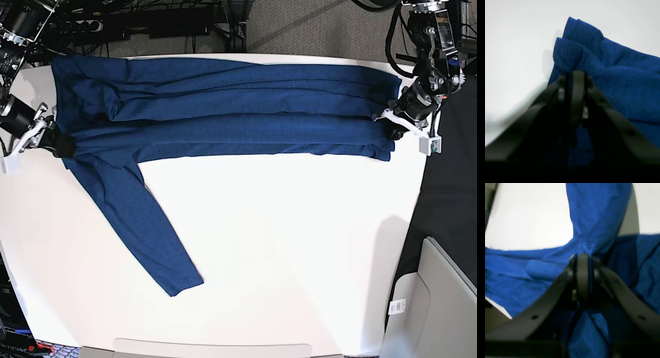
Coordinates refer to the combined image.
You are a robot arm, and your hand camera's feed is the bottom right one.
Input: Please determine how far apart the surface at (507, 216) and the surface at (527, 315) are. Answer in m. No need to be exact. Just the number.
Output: 0.57
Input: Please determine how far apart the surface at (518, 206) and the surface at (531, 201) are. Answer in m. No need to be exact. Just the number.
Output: 0.08
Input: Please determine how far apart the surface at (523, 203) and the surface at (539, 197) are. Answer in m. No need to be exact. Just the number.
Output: 0.09
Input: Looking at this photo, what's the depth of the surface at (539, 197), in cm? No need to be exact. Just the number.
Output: 41
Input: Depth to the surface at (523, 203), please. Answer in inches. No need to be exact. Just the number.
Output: 18
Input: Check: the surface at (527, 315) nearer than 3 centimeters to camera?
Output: no
